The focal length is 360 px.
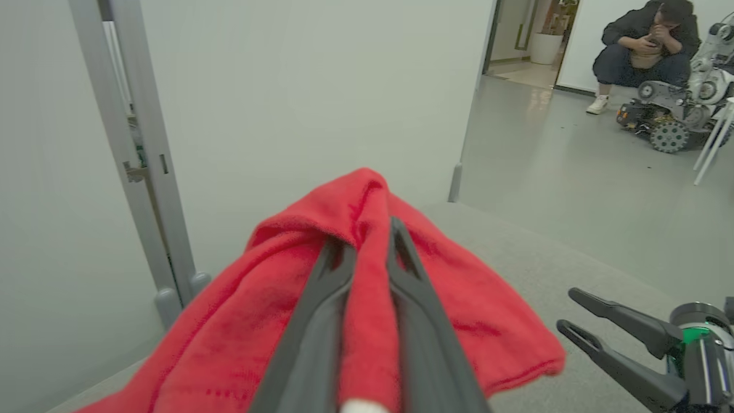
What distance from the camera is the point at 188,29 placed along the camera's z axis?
1.712 ft

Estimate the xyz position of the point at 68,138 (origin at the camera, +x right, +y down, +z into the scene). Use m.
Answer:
(-0.413, -0.095, 0.465)

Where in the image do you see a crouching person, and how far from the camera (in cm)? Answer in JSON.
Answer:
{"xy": [647, 39], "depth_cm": 278.2}

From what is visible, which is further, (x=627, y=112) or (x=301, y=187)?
(x=627, y=112)

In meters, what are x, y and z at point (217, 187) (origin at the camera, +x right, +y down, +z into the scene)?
(-0.283, -0.036, 0.661)

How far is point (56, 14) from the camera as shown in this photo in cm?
40.8

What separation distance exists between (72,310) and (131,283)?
0.306 feet

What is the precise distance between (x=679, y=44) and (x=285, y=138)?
131.20 inches

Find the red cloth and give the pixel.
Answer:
[363, 279]

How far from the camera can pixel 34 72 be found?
41.3cm

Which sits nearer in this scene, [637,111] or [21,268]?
[21,268]

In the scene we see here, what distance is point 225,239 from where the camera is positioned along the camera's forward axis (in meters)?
0.719

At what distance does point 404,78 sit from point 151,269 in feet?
2.365

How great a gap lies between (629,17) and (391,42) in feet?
10.309

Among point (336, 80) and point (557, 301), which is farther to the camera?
point (336, 80)

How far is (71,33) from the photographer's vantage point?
42.6 cm

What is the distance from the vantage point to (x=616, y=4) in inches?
123.31

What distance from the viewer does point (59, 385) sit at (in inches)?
22.83

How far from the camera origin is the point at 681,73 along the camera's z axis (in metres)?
2.612
